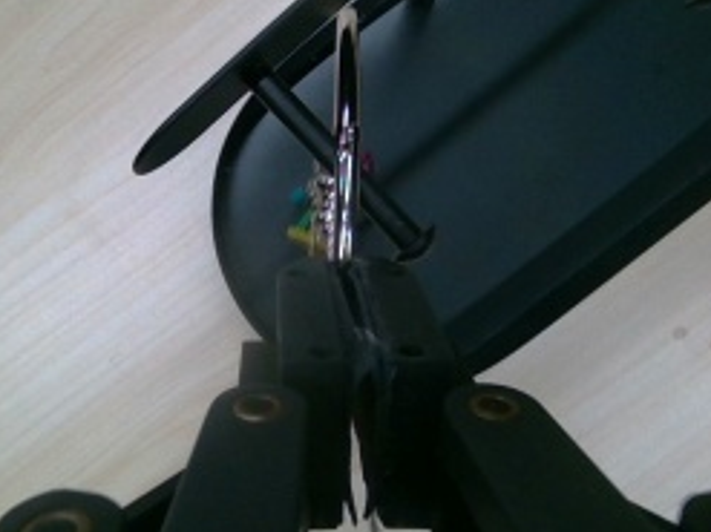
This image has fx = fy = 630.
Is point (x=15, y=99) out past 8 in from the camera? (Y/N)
Y
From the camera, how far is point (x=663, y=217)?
approximately 11.7 in
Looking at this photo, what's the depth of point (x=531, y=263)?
approximately 11.6 in
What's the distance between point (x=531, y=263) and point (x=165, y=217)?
approximately 6.6 in
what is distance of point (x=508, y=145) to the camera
approximately 11.4 in
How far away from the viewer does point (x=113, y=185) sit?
approximately 10.8 in
